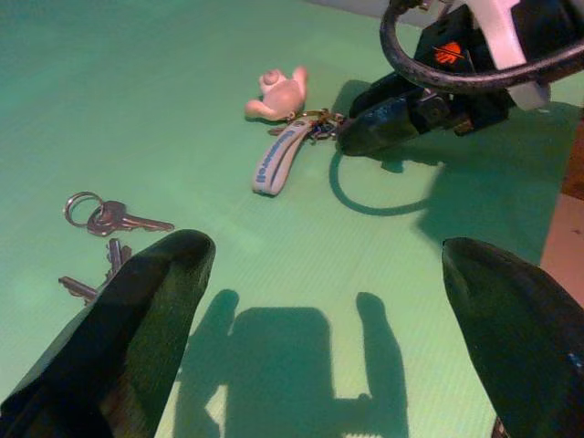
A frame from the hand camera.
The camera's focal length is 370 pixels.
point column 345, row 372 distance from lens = 16.1 centimeters
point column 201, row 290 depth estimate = 9.7 centimeters
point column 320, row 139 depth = 24.4 centimeters
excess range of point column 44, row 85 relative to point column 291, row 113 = 4.2 centimeters
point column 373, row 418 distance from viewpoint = 15.1 centimeters
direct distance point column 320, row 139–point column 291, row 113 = 2.8 centimeters
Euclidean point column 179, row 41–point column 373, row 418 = 32.4 centimeters
